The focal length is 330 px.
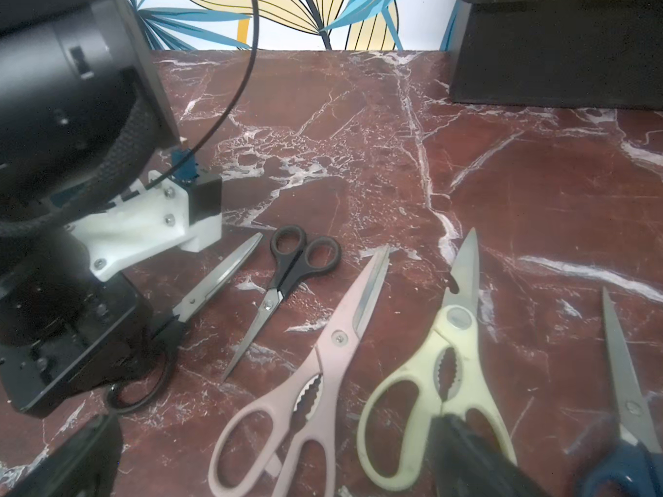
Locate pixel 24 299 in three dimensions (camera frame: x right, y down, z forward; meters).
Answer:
(-0.131, 0.020, 0.119)

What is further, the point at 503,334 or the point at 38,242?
the point at 503,334

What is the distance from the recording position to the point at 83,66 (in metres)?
0.081

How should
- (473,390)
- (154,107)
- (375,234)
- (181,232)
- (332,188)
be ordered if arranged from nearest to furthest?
(154,107), (181,232), (473,390), (375,234), (332,188)

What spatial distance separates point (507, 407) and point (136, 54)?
10.21 inches

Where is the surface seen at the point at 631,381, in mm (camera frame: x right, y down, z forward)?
(176, 74, 235)

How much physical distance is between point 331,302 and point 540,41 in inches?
12.10

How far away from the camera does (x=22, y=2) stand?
71mm

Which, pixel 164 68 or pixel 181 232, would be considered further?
pixel 164 68

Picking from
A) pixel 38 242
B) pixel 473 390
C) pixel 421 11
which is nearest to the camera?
pixel 38 242

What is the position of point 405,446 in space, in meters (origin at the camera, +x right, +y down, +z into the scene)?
(0.040, 0.108, 0.204)

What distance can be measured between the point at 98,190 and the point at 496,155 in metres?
0.362

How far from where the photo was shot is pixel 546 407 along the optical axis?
0.229 meters

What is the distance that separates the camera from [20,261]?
0.114 meters

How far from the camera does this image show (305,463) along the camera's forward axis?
204 mm

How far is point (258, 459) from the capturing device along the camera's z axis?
19.7 centimetres

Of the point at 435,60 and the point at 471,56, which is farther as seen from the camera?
the point at 435,60

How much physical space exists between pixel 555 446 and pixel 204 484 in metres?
0.207

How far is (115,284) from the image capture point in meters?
0.152

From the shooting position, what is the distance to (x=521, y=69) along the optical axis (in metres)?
0.373

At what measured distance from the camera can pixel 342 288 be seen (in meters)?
0.273

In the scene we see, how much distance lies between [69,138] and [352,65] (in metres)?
0.458

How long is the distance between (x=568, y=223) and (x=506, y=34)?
17.8 centimetres
